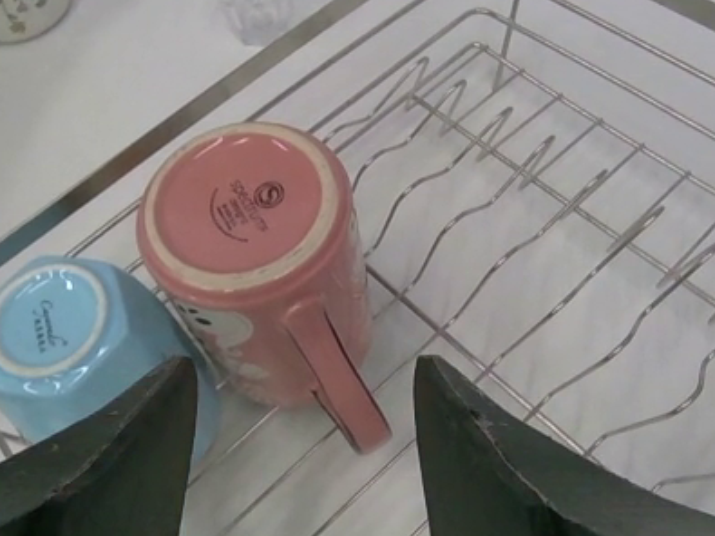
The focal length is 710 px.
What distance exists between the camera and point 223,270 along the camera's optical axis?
10.18 inches

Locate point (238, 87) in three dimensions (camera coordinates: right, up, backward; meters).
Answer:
(-0.062, 0.094, -0.367)

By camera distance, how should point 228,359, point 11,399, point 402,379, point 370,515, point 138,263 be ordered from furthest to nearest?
point 138,263
point 402,379
point 370,515
point 228,359
point 11,399

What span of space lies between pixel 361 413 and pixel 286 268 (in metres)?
0.074

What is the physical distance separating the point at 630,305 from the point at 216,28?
0.361m

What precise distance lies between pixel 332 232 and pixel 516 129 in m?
0.237

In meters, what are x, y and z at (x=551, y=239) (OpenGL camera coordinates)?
(0.112, 0.016, -0.420)

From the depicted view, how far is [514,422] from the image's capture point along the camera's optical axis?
0.107m

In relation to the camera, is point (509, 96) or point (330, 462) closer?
point (330, 462)

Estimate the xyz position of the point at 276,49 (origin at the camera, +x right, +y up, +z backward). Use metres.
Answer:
(-0.043, 0.115, -0.372)

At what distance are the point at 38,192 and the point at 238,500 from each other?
257 mm

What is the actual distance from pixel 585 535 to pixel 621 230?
385 millimetres

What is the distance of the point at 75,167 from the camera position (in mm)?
477

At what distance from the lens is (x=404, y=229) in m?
0.430

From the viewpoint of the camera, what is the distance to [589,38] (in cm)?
50.3

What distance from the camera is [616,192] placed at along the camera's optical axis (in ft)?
1.423

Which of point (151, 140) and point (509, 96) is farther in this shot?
point (509, 96)

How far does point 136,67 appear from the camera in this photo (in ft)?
1.720

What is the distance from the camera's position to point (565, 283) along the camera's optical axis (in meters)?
0.405

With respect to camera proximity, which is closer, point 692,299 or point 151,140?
point 151,140

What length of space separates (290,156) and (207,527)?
190 mm

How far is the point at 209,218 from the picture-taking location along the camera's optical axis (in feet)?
0.894

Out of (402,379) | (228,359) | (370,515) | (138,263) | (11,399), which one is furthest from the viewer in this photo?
(138,263)
